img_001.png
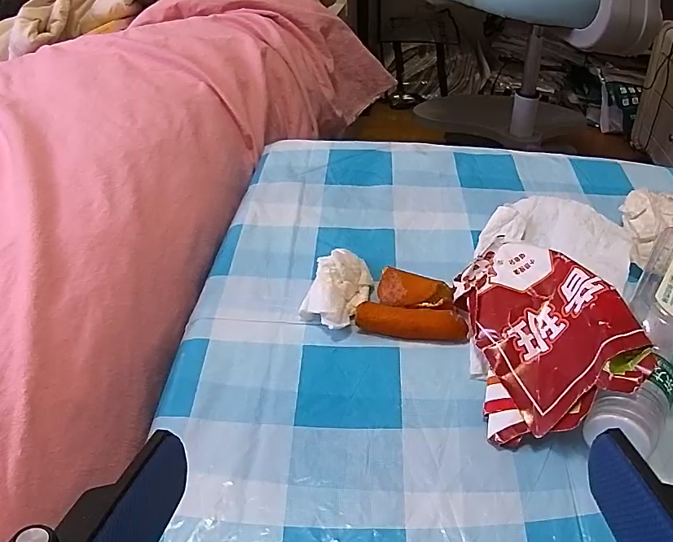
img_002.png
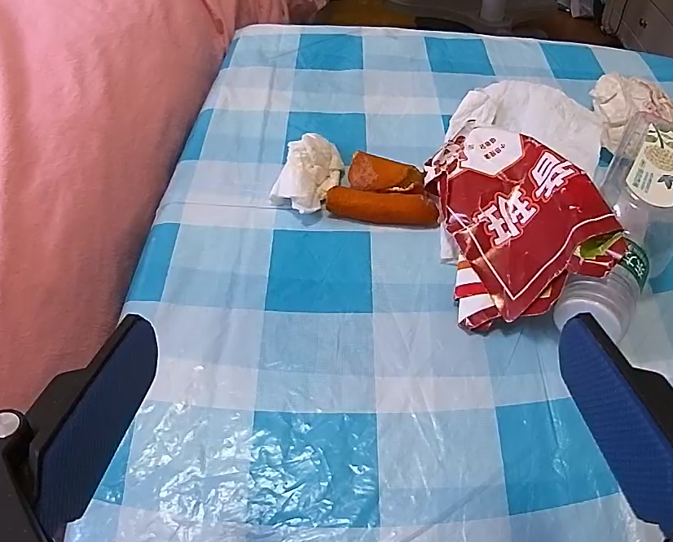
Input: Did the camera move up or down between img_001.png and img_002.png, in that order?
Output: Down
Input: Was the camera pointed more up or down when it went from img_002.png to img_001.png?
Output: Up
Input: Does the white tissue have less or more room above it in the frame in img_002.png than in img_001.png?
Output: Less
